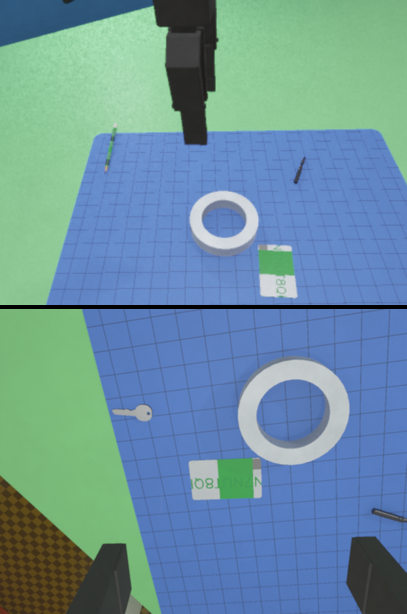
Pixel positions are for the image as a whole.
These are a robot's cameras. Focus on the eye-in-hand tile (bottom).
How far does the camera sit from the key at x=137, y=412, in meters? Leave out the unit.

0.433

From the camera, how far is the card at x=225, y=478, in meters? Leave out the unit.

0.462

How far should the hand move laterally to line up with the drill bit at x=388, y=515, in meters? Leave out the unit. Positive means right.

0.208

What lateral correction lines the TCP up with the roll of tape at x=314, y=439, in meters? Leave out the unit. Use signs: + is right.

0.105

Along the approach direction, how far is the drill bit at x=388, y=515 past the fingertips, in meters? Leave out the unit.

0.280

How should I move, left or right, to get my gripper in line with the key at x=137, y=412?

left

